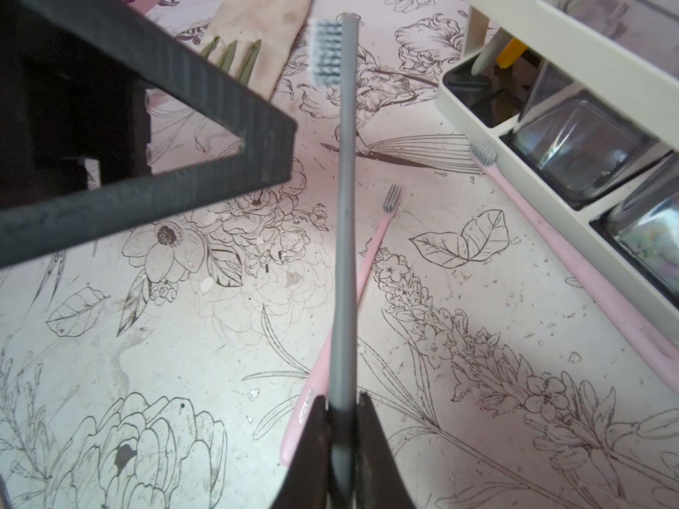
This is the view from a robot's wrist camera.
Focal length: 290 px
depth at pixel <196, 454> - 18.3 centimetres
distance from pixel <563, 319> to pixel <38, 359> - 38.4 centimetres
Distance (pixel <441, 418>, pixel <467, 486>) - 3.1 centimetres
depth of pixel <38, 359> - 23.3 centimetres
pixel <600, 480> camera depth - 14.1 centimetres
